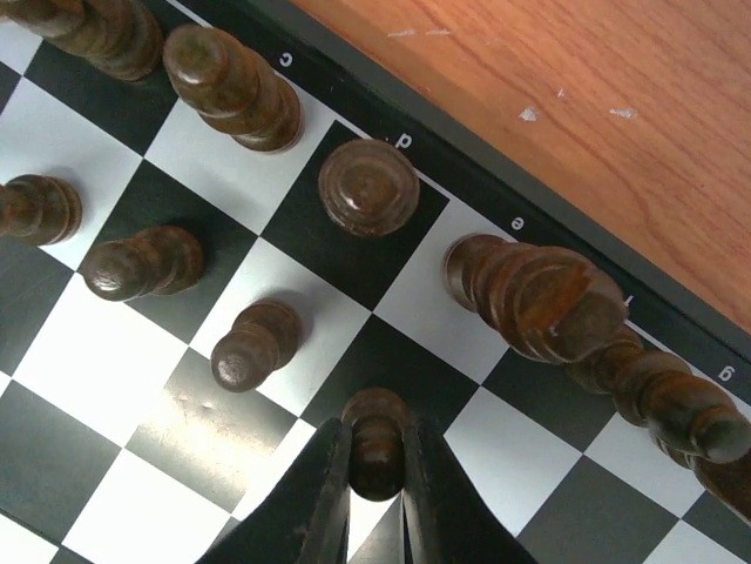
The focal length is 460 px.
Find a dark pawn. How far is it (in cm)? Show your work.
Pixel: (40, 206)
Endpoints: (41, 175), (41, 244)
Size in the image = 244 − 175 = 69 px
Actual size ≈ 1.5 cm
Distance = focal length × actual size / size in the image = 460 × 1.5 / 69 = 10.0 cm
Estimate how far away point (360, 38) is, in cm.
11.6
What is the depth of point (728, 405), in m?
0.070
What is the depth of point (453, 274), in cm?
10.0
